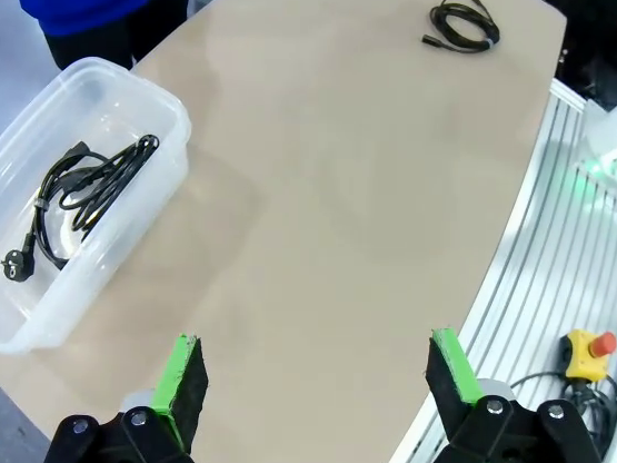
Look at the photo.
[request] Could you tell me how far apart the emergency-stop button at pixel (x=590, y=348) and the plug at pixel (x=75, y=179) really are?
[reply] 805 millimeters
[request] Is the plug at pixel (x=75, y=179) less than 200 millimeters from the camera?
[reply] no
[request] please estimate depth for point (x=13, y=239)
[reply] 435 millimeters
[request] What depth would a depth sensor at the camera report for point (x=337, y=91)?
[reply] 562 millimeters
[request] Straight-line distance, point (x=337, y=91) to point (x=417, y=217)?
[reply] 218 millimeters
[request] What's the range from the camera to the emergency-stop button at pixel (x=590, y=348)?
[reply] 529 millimeters
